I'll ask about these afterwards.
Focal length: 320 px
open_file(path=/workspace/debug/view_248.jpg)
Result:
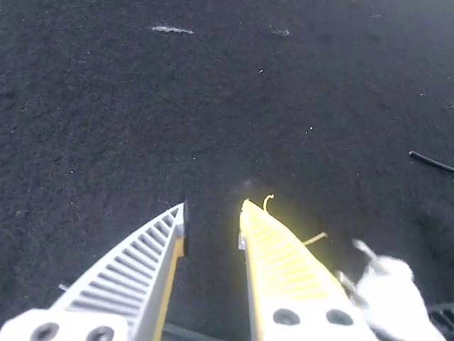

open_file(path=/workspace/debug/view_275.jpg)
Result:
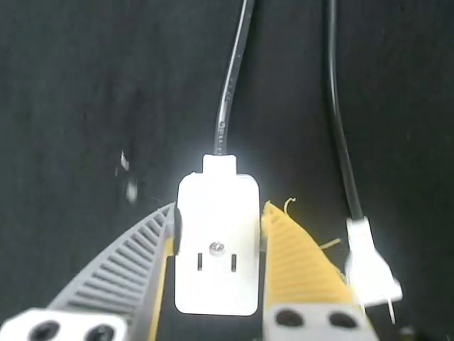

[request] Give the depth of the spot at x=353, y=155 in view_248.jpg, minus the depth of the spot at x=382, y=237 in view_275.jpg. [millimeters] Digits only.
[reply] 72
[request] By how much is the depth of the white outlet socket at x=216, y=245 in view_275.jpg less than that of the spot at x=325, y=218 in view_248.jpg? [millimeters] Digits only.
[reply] 74
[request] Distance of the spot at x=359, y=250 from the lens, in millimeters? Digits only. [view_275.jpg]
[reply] 154
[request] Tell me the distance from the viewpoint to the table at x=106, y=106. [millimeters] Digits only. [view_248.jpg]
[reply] 213
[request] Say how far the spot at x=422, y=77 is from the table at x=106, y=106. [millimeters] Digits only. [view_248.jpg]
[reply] 272
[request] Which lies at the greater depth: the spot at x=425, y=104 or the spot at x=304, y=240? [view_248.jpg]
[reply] spot at x=425, y=104
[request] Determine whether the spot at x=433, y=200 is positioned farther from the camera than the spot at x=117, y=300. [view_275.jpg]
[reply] yes
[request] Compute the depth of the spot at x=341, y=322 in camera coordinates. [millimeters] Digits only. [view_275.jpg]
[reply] 76
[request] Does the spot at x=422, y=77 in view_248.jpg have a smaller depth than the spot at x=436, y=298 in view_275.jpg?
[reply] no
